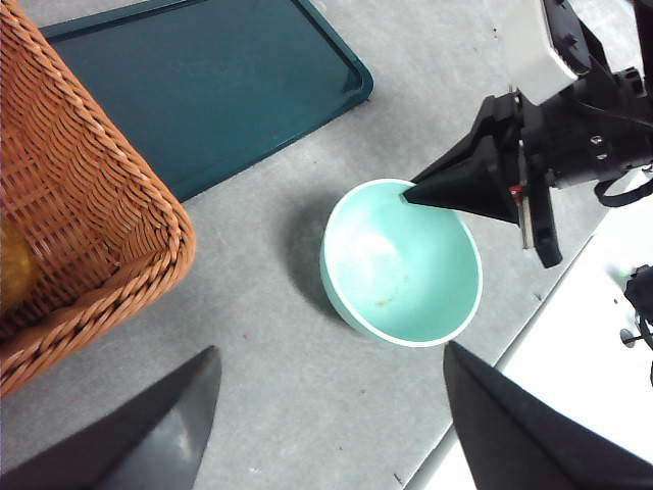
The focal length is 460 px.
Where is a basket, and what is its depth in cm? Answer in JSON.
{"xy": [109, 235], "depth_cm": 28.7}
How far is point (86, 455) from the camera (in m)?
0.07
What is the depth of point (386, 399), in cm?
33.5
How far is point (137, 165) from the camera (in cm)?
26.0
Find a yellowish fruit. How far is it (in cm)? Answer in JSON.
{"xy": [18, 271], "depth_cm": 24.0}
